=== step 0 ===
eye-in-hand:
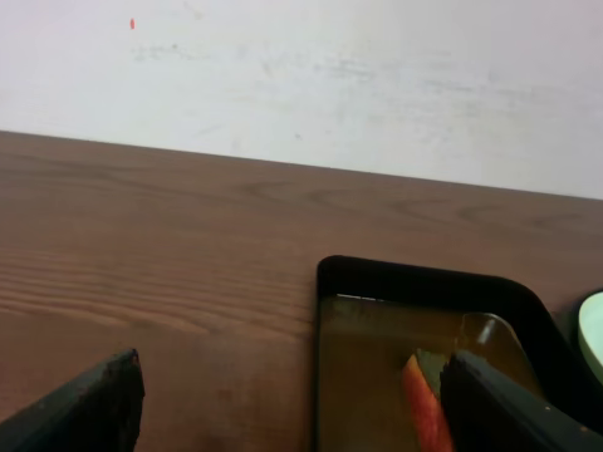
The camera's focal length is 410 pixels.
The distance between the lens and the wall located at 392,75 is 0.542 m.
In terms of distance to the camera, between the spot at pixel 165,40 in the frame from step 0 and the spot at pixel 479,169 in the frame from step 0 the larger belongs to the spot at pixel 479,169 in the frame from step 0.
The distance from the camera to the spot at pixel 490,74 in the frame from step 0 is 0.544 m.
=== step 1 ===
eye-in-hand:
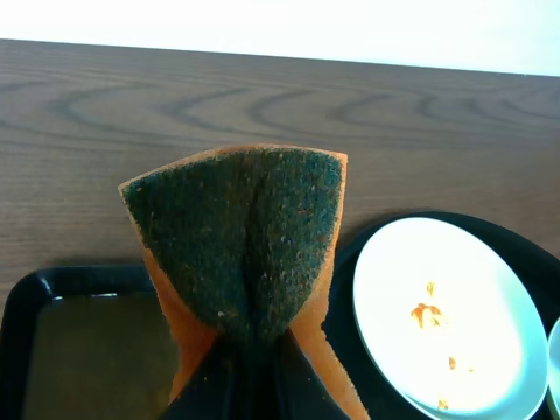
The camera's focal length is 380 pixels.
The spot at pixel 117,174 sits 0.339 m from the camera.
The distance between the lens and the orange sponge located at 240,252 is 0.087 m.
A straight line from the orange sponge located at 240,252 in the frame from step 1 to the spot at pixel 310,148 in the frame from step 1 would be 0.353 m long.
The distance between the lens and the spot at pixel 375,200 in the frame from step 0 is 0.543 m.
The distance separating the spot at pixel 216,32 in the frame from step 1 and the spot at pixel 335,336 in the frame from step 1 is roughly 0.355 m.
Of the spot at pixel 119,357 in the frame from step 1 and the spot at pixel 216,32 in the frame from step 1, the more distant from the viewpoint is the spot at pixel 216,32 in the frame from step 1.
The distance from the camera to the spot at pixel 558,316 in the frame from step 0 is 0.386 m.
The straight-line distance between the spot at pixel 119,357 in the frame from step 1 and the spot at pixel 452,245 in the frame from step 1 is 0.324 m.
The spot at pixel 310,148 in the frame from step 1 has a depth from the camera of 0.428 m.
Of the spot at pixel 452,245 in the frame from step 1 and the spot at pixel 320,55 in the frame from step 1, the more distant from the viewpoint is the spot at pixel 320,55 in the frame from step 1.
